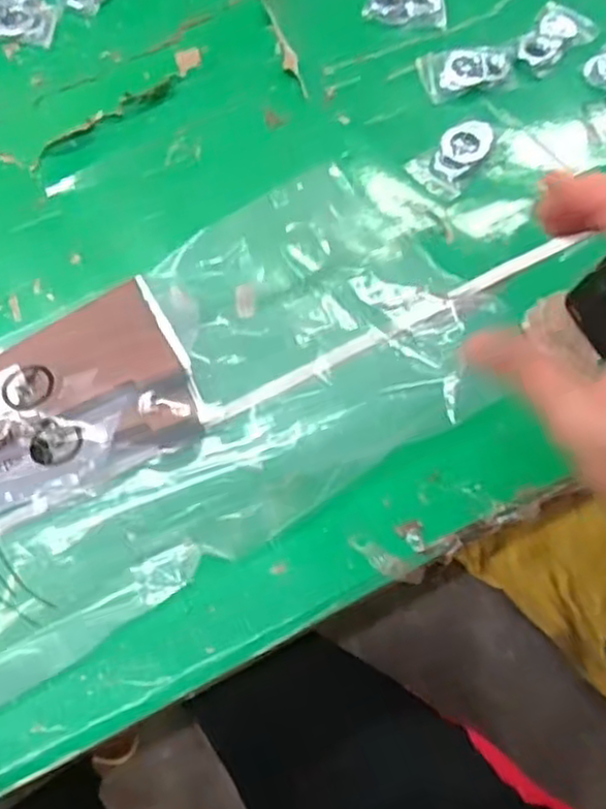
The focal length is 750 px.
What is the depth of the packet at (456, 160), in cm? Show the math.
Edges: (424, 189), (491, 123)
Real span ≈ 7.2 cm
Span in the image = sqrt((491 - 424)^2 + (189 - 123)^2) = 94 px
Depth = focal length * real span / span in the image = 750 * 7.2 / 94 = 57.4 cm
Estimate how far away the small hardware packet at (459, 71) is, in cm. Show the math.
Edges: (422, 82), (511, 54)
Real span ≈ 7.4 cm
Span in the image = sqrt((511 - 422)^2 + (82 - 54)^2) = 93 px
Depth = focal length * real span / span in the image = 750 * 7.4 / 93 = 59.7 cm
